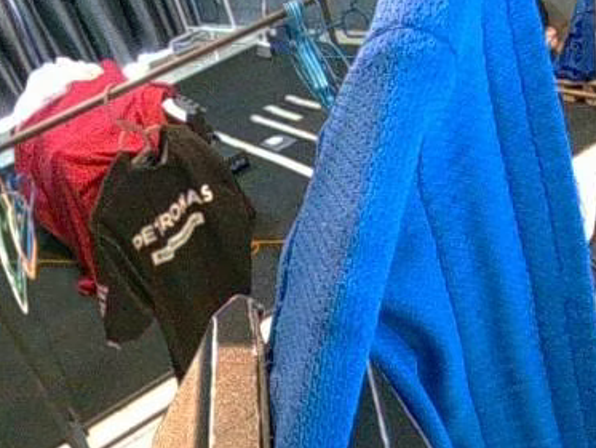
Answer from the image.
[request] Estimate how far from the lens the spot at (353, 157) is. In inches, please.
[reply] 3.0
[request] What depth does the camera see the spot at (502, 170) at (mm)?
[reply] 111
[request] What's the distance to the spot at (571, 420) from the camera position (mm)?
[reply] 125
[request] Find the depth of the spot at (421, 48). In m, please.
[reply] 0.080
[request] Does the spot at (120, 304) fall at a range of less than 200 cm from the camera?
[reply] yes
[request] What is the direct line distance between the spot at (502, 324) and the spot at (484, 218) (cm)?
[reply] 2.0
